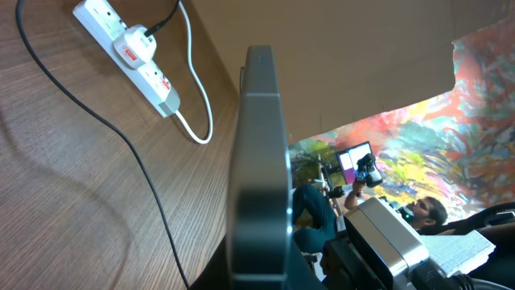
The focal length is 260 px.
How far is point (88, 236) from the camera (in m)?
0.290
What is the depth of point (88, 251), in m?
0.285
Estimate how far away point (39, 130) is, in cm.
27.5
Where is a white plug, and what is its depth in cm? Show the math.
Location: (134, 45)
Edge pixels: (123, 58), (147, 37)
Span in the image = √((147 − 123)² + (58 − 37)²) = 32 px
Real span ≈ 4.9 cm
Depth = focal length × real span / span in the image = 260 × 4.9 / 32 = 39.8 cm
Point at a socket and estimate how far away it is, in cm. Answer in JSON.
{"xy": [99, 18], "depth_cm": 36.6}
